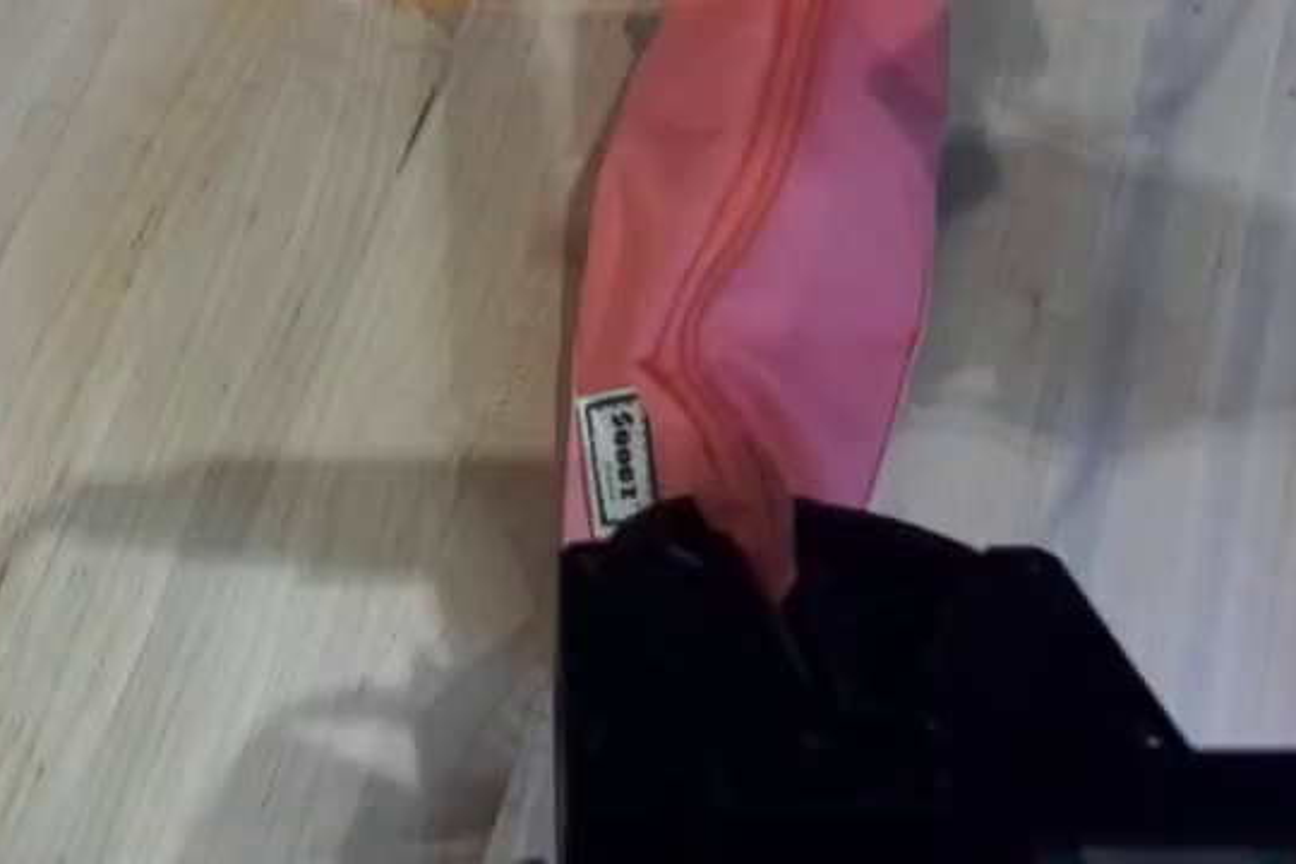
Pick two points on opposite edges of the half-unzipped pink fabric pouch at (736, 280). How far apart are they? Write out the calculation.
Real span: about 8.0 cm
Edge pixels: (588, 260), (923, 307)
Apparent span = sqrt((923 - 588)^2 + (307 - 260)^2) = 338 px
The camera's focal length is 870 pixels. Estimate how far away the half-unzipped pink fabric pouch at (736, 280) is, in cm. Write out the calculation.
Depth = focal length * real span / apparent span = 870 * 8.0 / 338 = 20.6 cm
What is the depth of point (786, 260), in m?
0.19
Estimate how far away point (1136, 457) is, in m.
0.29
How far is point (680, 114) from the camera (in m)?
0.20
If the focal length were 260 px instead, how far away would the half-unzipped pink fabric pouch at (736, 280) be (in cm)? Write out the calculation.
Depth = focal length * real span / apparent span = 260 * 8.0 / 338 = 6.2 cm
